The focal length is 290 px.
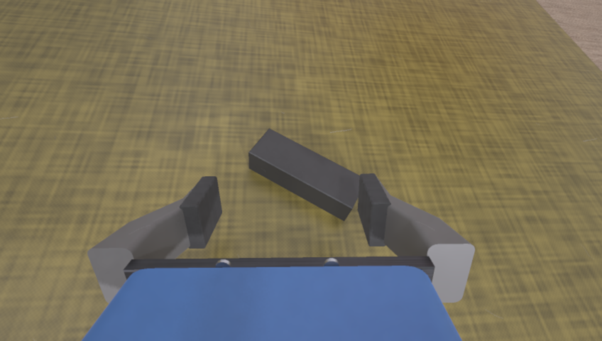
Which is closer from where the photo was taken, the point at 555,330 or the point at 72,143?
the point at 555,330

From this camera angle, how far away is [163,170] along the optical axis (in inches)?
7.98

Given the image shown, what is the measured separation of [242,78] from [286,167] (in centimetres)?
11.5

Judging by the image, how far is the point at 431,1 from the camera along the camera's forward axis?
1.289 ft

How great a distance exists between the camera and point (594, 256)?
0.213 meters

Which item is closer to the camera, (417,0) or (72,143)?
(72,143)

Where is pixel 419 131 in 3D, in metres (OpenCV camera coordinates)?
(0.104, -0.035, 0.257)

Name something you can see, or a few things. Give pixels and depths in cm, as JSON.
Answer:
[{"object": "block", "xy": [305, 173], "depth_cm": 19.2}]

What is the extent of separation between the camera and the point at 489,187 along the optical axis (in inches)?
9.22

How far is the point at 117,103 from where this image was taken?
22.8 centimetres

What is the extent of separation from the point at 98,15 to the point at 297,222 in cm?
28.0

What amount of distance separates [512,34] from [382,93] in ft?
0.776

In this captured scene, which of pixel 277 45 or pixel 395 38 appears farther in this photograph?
pixel 395 38

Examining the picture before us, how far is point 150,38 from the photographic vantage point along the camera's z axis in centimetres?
27.5

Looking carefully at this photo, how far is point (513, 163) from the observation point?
25.2cm

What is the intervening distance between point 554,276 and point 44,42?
17.23 inches

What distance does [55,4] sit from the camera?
0.926 ft

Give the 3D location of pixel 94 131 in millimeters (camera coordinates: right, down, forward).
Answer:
(-149, -28, 212)
